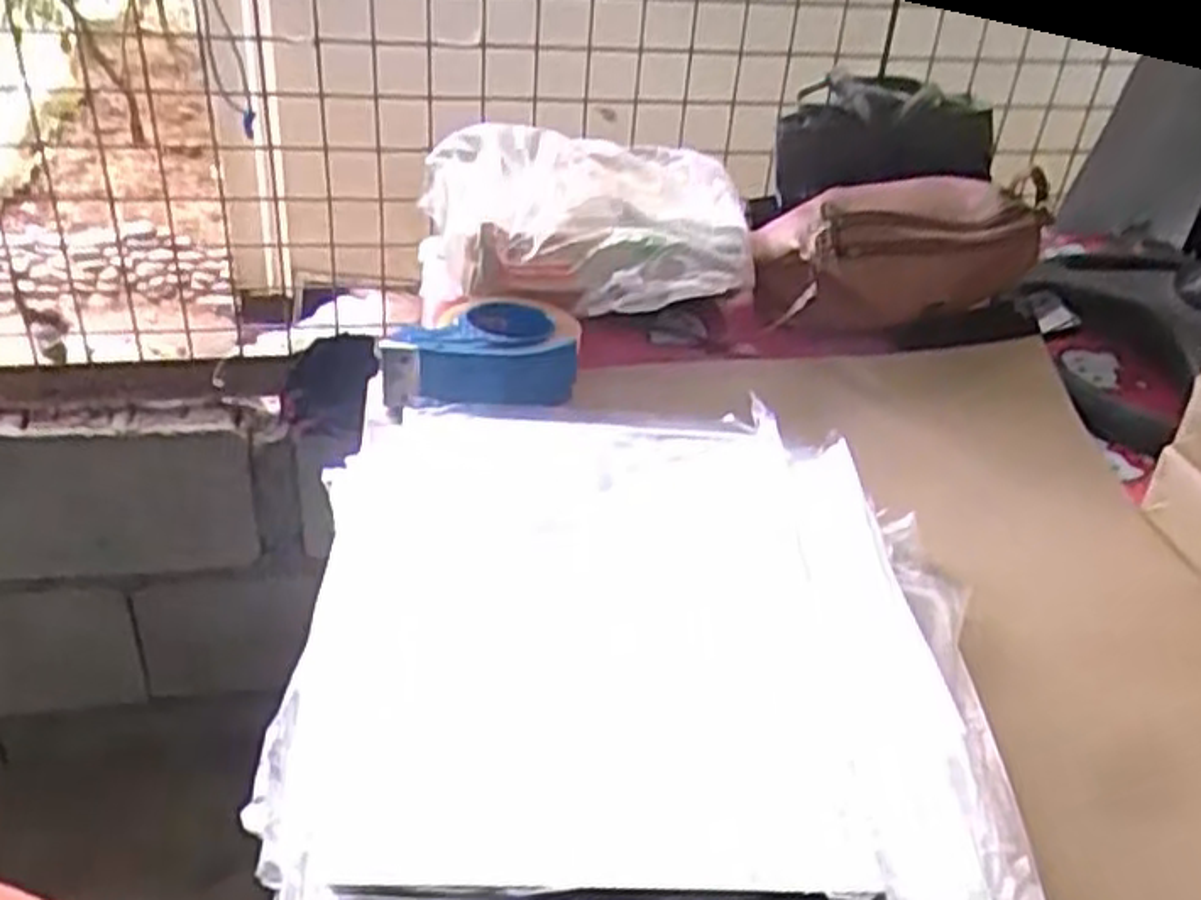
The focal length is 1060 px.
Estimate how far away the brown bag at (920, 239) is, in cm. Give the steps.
Edge pixels: (752, 256), (1053, 220)
Actual size ~ 30.2 cm
Size in the image = sqrt((1053 - 752)**2 + (256 - 220)**2) = 303 px
Depth = focal length * actual size / size in the image = 1060 * 30.2 / 303 = 105.7 cm
